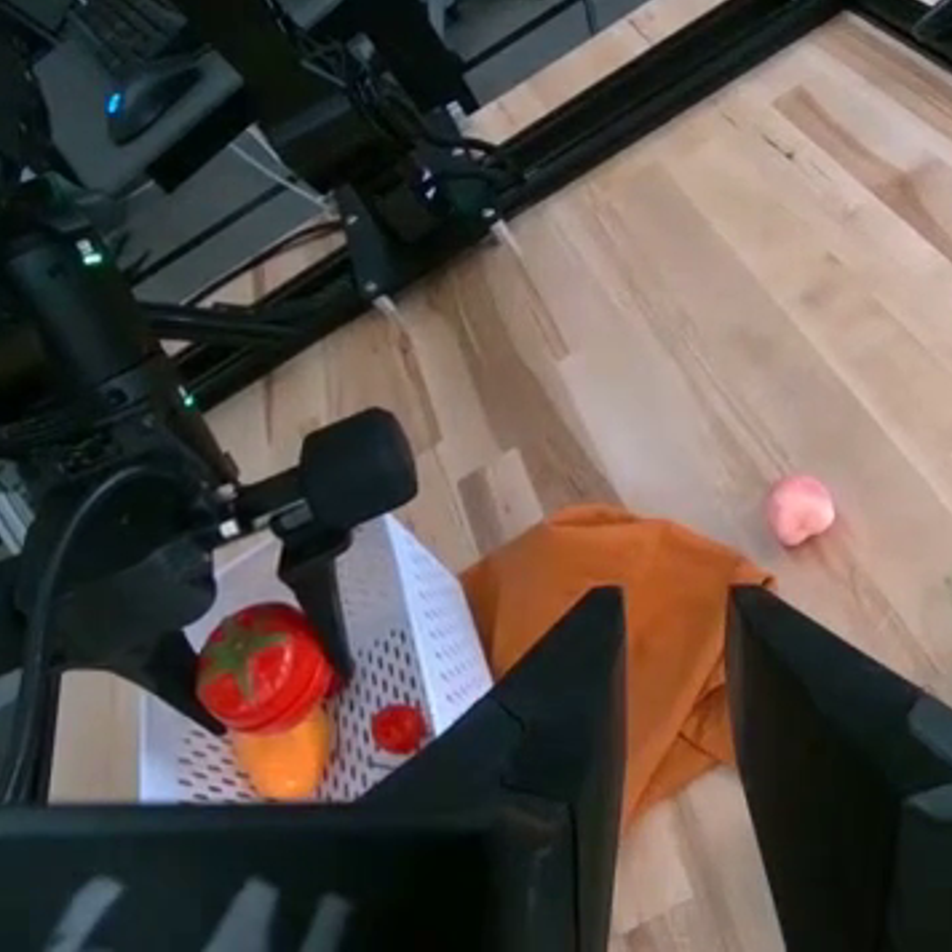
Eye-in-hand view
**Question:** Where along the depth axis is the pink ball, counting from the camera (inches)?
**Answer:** 16.1 inches.

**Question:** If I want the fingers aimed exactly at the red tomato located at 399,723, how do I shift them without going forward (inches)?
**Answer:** Left 4.3 inches, down 8.2 inches.

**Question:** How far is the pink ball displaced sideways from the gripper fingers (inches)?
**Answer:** Right 3.3 inches.

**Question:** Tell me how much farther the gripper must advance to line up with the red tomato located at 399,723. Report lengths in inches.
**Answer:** 10.1 inches.

